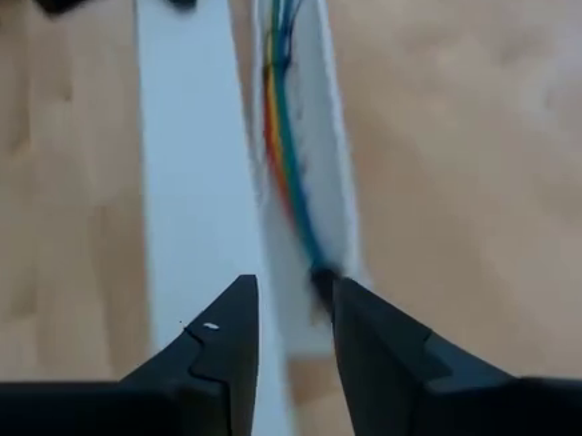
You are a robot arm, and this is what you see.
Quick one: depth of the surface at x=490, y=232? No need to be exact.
Approx. 26 cm.
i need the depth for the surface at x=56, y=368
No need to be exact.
Approx. 24 cm.
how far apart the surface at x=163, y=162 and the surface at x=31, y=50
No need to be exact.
Approx. 33 cm.
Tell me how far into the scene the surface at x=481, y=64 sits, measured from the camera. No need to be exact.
Approx. 33 cm.
